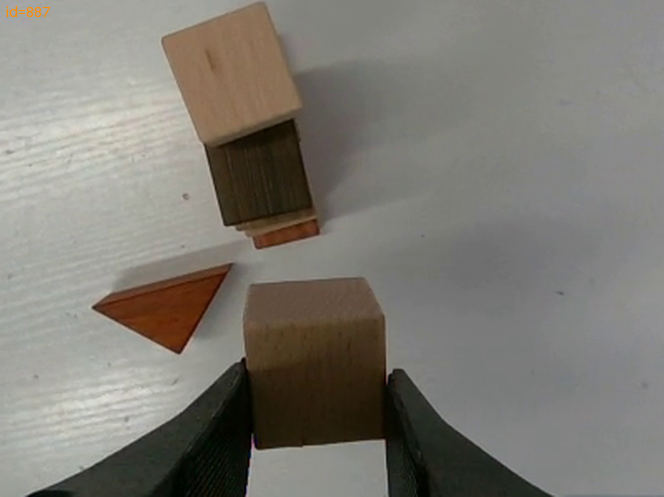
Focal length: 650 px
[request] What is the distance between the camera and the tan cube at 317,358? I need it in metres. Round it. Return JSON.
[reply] {"value_m": 0.14}
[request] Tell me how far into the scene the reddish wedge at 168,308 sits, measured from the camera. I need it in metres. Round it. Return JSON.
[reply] {"value_m": 0.28}
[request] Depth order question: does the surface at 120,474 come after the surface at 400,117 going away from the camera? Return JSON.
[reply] {"value": false}
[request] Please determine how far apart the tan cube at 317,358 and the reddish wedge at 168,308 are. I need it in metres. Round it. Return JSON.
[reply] {"value_m": 0.15}
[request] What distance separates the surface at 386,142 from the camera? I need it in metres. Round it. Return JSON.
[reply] {"value_m": 0.30}
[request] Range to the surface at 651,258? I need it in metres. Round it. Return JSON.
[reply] {"value_m": 0.31}
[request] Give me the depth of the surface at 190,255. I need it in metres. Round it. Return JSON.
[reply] {"value_m": 0.30}
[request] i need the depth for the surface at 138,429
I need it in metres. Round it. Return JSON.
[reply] {"value_m": 0.31}
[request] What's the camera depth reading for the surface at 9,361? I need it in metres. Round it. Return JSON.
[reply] {"value_m": 0.30}
